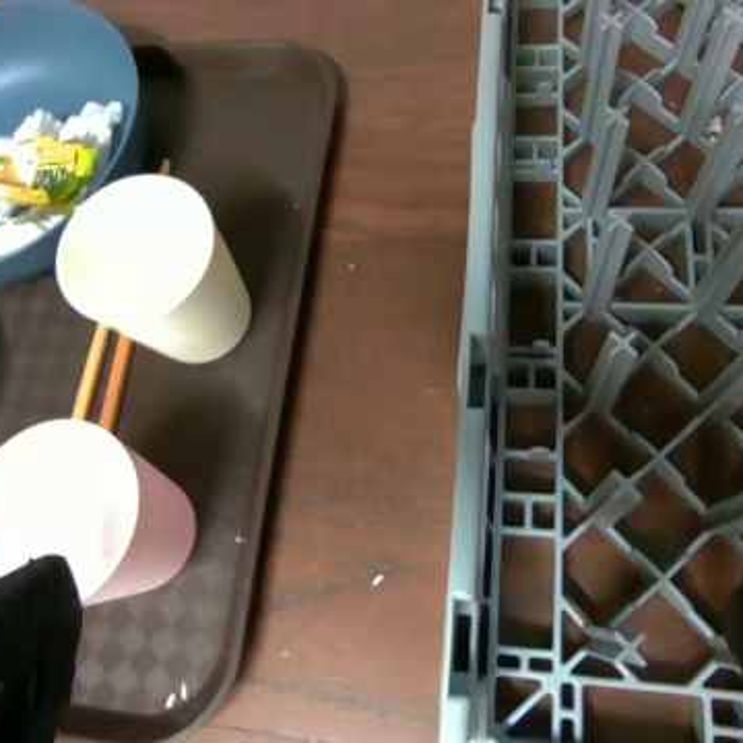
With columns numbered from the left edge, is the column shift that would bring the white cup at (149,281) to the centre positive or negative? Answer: Positive
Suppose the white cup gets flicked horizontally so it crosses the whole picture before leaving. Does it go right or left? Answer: Right
